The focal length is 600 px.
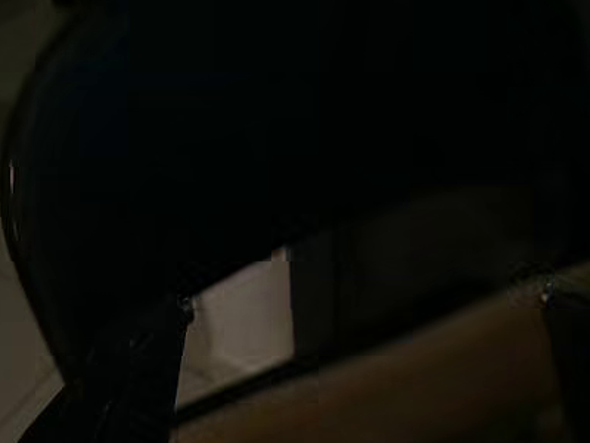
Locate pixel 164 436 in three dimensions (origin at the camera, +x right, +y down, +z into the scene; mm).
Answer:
(-20, 33, 93)

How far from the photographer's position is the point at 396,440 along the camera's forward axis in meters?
0.363

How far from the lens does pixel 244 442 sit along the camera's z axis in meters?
0.285

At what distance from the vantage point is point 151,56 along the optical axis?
0.342 metres

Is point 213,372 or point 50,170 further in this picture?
point 213,372

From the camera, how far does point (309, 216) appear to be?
40.1 centimetres

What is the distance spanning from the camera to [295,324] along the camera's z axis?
0.787 metres

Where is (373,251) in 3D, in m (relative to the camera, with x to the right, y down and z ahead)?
(0.105, 0.040, 0.798)

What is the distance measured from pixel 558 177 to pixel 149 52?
1.128 ft

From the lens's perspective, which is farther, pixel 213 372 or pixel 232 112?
pixel 213 372

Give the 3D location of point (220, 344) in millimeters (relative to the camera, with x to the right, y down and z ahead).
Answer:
(-110, 183, 901)

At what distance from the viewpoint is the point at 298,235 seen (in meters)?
0.403

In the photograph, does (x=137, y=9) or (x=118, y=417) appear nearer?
(x=118, y=417)

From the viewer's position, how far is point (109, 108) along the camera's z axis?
33.8 centimetres

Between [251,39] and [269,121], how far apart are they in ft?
0.161

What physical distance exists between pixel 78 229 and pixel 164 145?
0.219 ft

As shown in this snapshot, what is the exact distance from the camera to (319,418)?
1.000ft

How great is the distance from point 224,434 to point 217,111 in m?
0.181

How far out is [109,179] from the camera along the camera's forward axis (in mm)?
343

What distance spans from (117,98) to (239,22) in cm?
8.3

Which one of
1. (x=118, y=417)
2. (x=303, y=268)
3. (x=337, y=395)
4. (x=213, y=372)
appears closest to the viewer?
(x=118, y=417)

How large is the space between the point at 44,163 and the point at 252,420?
17.5 cm

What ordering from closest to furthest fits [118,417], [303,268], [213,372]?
[118,417] → [303,268] → [213,372]
